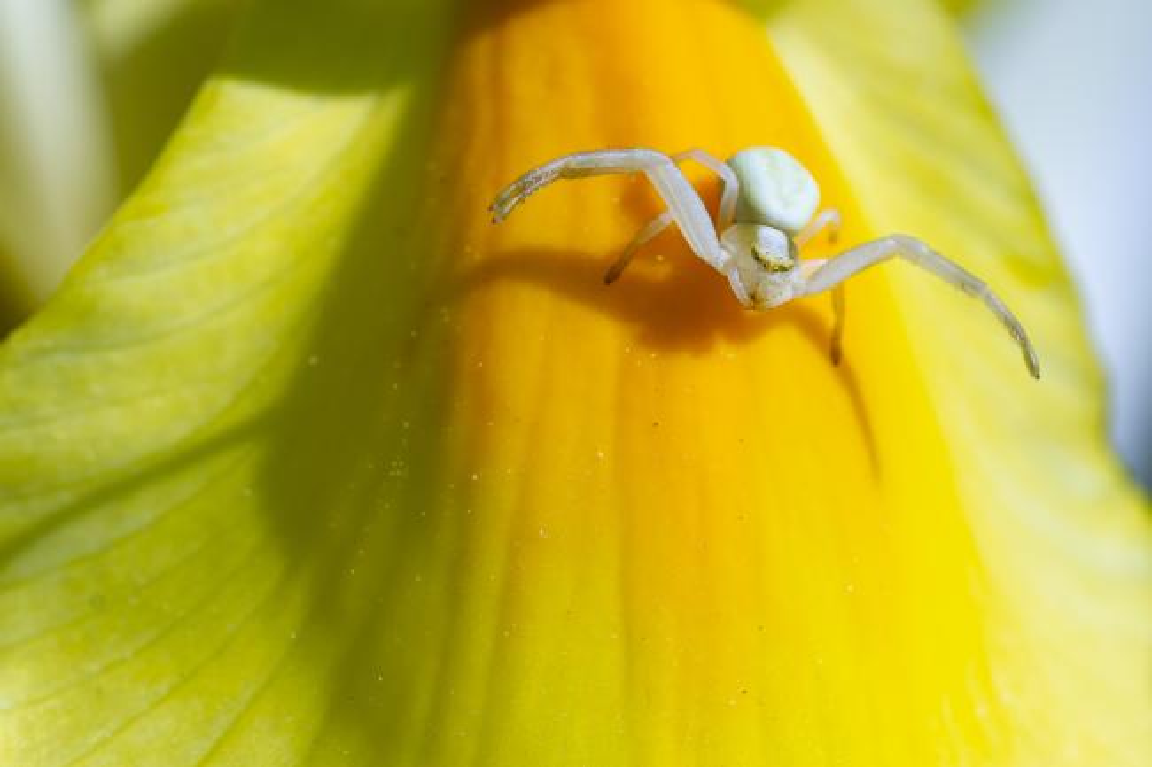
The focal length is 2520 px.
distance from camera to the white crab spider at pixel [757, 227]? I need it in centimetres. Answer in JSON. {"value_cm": 7.4}
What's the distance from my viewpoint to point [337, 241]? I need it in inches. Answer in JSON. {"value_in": 3.1}
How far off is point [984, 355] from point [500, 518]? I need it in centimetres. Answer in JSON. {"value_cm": 2.3}
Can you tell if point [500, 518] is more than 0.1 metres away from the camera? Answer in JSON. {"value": false}
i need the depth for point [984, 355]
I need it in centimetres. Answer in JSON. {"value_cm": 8.6}
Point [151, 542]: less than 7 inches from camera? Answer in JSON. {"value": true}
